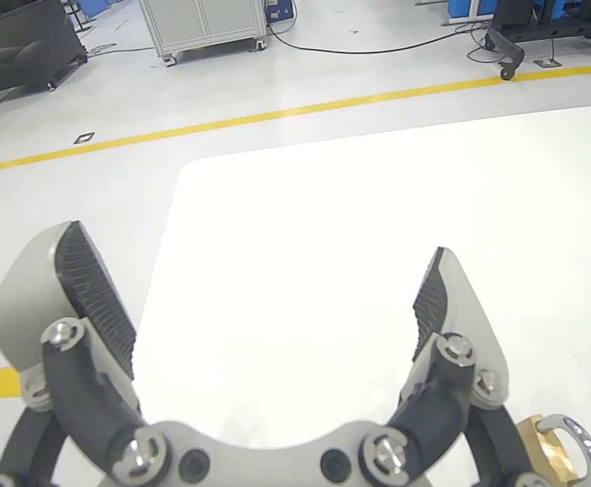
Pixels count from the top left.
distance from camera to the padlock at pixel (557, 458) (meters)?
0.188m

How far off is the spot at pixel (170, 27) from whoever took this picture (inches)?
103.6in

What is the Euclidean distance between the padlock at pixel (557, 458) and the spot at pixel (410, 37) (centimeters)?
298.9cm

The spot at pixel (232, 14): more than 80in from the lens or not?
yes

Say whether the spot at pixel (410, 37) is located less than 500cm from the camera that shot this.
yes

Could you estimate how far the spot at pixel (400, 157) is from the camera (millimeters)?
416mm

